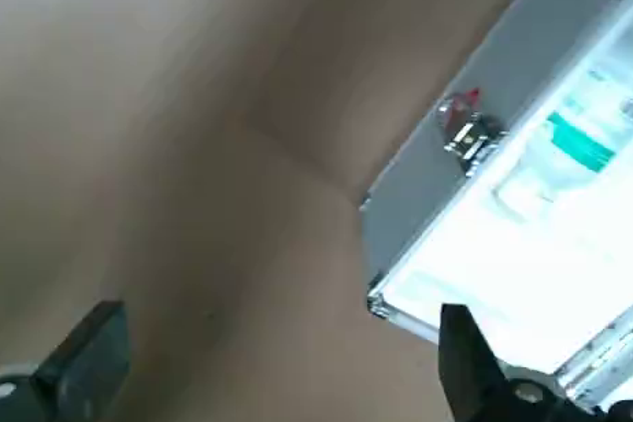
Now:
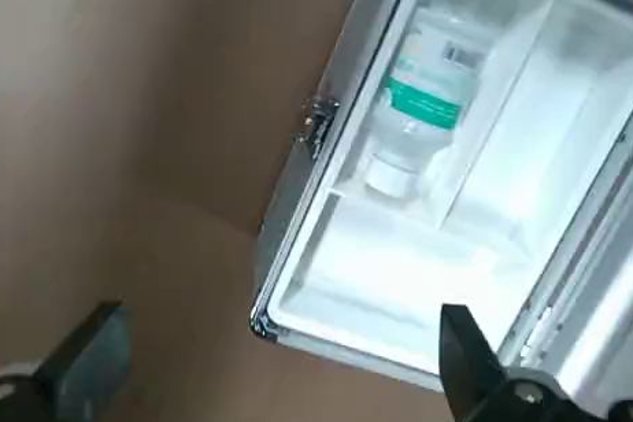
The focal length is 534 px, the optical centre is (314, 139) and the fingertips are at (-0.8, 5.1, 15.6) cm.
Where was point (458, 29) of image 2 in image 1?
out of view
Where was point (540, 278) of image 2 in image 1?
[631, 308]
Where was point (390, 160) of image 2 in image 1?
[530, 185]
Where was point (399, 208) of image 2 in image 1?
[528, 229]
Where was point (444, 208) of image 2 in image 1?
[568, 236]
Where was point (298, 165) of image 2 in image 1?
[428, 160]
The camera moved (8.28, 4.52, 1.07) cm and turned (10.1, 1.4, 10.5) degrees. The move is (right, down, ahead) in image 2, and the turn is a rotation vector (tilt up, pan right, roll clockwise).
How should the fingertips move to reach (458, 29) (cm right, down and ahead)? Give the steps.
Match in image 1: out of view, so can't triangulate
Depth ≈ 25.9 cm
Right of the camera = (x - centre x) × depth / focal length = (458 - 314) × 25.9 / 534 = 7.0 cm
Down from the camera = (y - centre y) × depth / focal length = (29 - 139) × 25.9 / 534 = -5.3 cm
Offset = (right, down, depth) - fingertips = (7.0, -5.3, 25.9) - (-0.8, 5.1, 15.6) = (7.8, -10.4, 10.3) cm
Between the fingers? no
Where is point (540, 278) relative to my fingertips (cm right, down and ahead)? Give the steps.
Match in image 1: (631, 308)
Lens distortion: small
With the camera's turn undone = (631, 308) rotated by (-10.1, -1.4, -10.5) degrees = (669, 350)
Disparity in x = 669 - 540 = 129 px
Pixels from centre = 669 - 314 = 355 px
Depth = (focal length × move right - pixels from centre × move ahead) / disparity = (534 × 8.28 - 355 × 1.07) / 129 = (4421.52 - 379.85) / 129 = 4041.67 / 129 = 31.3 cm
Right of the camera ≈ 13.3 cm
Down from the camera ≈ 8.3 cm
Offset = (right, down, depth) - fingertips = (13.3, 8.3, 31.3) - (-0.8, 5.1, 15.6) = (14.1, 3.2, 15.7) cm
Between the fingers? no
